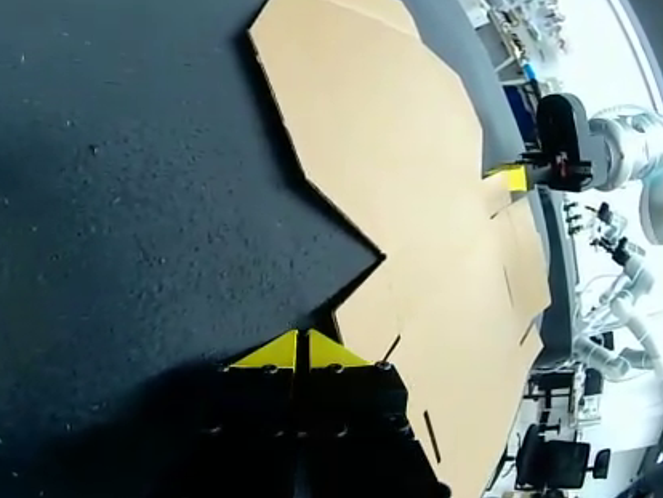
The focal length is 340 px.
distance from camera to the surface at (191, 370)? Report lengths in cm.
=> 7.7 cm.
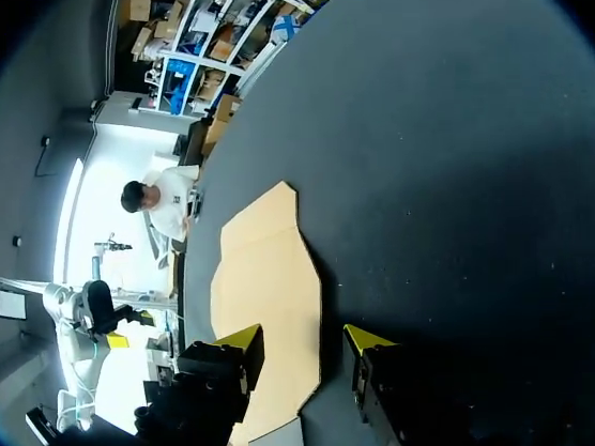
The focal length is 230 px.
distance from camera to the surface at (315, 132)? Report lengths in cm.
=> 16.5 cm.
